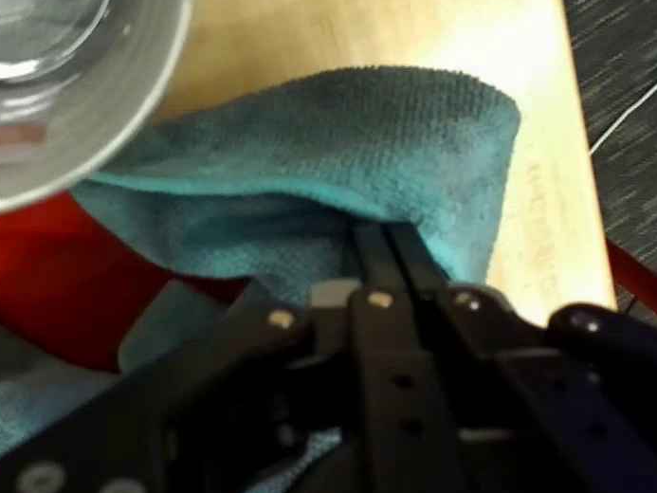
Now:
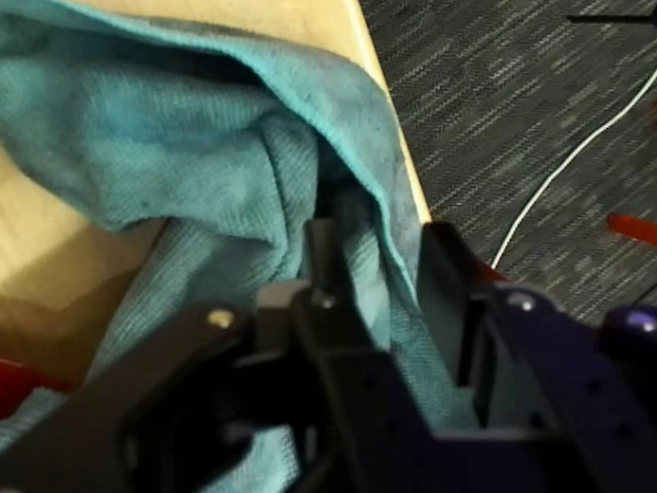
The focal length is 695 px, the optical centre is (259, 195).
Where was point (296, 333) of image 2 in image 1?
on the gripper
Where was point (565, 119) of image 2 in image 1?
[649, 52]
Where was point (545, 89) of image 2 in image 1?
[631, 18]
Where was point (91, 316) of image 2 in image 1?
hidden
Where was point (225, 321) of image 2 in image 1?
on the gripper
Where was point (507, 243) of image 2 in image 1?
hidden
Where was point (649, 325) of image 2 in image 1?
on the gripper
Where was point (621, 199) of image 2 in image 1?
out of view
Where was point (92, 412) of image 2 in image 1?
on the gripper
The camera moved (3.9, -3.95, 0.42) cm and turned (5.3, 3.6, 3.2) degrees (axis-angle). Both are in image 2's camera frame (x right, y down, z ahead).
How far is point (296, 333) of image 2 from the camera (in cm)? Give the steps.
Match in image 1: it moves with the camera, so can't triangulate
Depth ≈ 12.0 cm
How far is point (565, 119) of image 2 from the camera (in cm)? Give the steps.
Match in image 1: (649, 52)
Lens distortion: small
Without the rotation = (649, 52) rotated by (-5.3, -3.6, -3.2) degrees = (582, 102)
Disparity in x = 582 − 565 = 17 px
Pixels from centre = 582 − 259 = 323 px
Depth = (focal length × move right − pixels from centre × move ahead) ÷ disparity = (695 × 3.9 − 323 × 0.42) ÷ 17 = (2710.5 − 135.66) ÷ 17 = 2574.84 ÷ 17 = 151.5 cm
